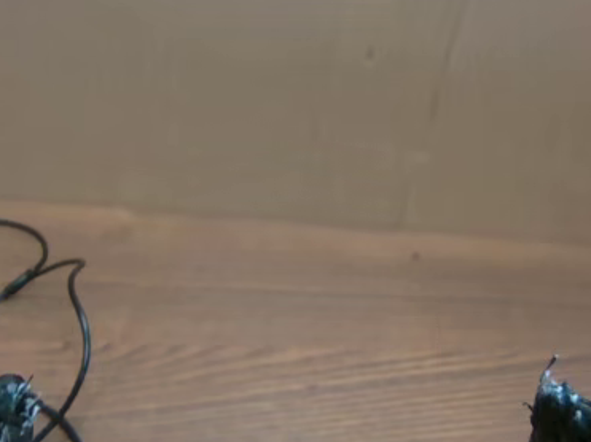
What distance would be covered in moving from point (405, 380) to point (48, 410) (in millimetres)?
299

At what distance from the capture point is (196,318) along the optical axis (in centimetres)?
50.0

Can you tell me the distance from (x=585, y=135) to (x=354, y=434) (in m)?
0.56

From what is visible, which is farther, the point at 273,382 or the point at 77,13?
the point at 77,13

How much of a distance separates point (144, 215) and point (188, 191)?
64mm

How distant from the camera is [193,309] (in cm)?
51.2

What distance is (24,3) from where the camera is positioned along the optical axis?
1.796ft

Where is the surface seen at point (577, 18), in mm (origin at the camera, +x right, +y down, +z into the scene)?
(349, -251, 641)

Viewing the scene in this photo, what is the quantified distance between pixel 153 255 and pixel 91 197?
0.468ft

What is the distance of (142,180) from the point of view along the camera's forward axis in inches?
25.84

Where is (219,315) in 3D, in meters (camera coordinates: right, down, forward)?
(-0.076, 0.094, 0.511)

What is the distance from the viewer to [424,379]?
0.48m

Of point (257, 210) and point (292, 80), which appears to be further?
point (257, 210)

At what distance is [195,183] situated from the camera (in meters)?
0.67

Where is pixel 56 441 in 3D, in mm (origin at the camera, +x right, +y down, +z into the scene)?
(-168, 155, 359)

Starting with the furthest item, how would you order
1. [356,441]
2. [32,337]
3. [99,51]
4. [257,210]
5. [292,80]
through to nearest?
[257,210] → [292,80] → [99,51] → [32,337] → [356,441]

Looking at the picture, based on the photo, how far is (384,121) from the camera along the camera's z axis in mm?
670

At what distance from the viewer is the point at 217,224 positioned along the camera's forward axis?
668 millimetres

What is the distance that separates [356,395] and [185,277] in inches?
8.70

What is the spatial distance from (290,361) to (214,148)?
302 mm

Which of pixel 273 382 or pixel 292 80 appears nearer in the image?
pixel 273 382

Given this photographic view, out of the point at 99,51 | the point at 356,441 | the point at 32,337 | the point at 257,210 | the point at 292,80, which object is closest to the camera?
the point at 356,441

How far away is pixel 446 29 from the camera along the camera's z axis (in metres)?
0.63
